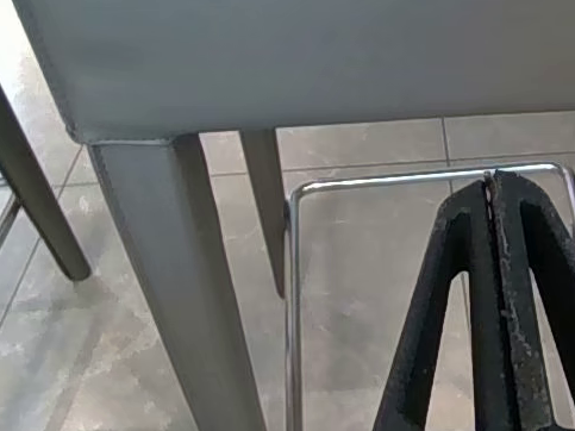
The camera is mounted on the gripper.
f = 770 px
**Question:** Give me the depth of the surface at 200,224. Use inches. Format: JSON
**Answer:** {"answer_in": 16.9}

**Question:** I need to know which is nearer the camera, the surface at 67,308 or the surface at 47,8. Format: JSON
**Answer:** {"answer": "surface at 47,8"}

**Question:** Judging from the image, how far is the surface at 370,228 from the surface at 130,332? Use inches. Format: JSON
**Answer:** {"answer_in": 13.4}

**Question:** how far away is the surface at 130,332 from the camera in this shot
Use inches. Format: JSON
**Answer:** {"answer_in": 39.4}

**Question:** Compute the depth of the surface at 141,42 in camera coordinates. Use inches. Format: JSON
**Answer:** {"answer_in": 13.6}

